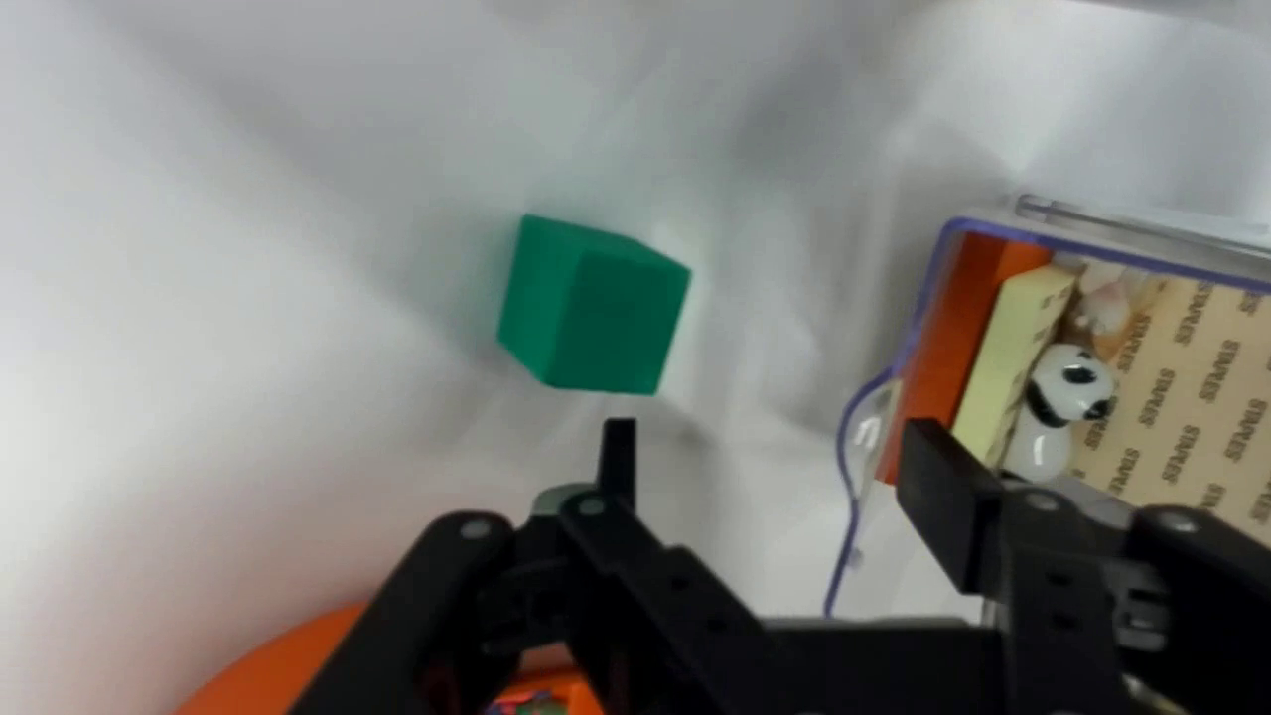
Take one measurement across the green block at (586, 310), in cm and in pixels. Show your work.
Real size ≈ 3.9 cm
Edge pixels: (506, 292), (675, 331)
Size in the image = √((675 - 506)² + (331 - 292)²) = 173 px
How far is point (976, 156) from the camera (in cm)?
22.6
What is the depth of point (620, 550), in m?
0.107
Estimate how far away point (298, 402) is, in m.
0.151
